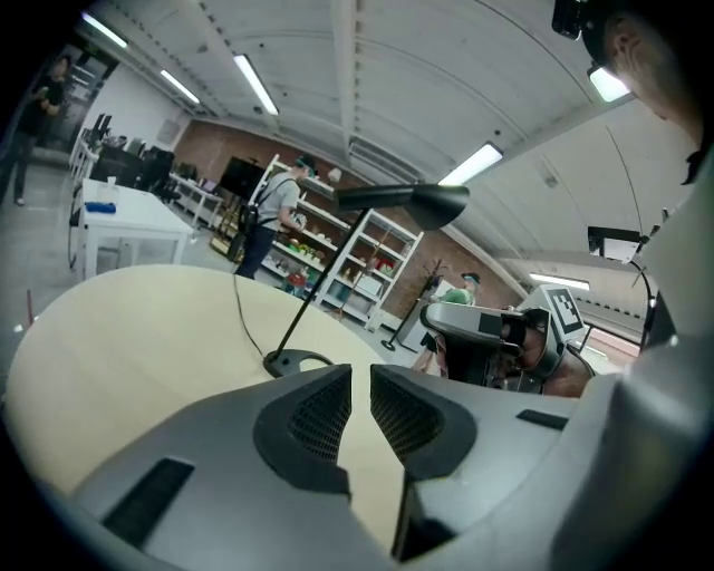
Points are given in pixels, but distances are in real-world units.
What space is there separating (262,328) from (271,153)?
166.99 inches

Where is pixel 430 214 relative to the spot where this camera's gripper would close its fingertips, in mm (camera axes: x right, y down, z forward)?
(149, -208, 225)

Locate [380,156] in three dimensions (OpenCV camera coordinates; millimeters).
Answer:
(355, -2013, 2236)

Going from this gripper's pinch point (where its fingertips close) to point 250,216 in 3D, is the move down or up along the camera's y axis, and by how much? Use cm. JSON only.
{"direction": "up", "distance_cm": 66.3}

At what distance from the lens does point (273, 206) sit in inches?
52.30

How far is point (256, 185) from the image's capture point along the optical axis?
2708 millimetres

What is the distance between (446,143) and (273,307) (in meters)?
2.484

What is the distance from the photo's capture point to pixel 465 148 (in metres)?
1.445

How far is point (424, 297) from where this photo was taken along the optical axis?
2801mm

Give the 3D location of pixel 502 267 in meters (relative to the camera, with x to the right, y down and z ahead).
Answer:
(3.148, -0.391, 2.987)

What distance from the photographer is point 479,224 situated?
2754 mm

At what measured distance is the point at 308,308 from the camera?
0.791 m

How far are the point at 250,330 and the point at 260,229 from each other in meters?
1.277

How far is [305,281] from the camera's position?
2.281 meters

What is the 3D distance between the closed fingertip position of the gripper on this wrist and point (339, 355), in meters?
0.494

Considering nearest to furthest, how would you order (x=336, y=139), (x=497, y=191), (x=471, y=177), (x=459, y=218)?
(x=471, y=177)
(x=497, y=191)
(x=336, y=139)
(x=459, y=218)

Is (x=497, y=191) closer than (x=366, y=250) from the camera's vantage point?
Yes

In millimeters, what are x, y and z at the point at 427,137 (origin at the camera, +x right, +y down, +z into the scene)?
(878, -1865, 1620)

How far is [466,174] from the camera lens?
1444 mm

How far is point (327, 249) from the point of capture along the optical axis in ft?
10.392

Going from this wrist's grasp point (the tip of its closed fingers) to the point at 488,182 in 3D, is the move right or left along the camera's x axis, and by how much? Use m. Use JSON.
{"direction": "right", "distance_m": 1.722}

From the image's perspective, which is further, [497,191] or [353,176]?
[353,176]

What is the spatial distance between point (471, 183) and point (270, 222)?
7.960 feet

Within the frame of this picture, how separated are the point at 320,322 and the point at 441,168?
8.868ft

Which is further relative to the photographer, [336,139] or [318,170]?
[318,170]

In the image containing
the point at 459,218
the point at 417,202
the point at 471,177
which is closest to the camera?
the point at 417,202

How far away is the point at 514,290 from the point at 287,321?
5222mm
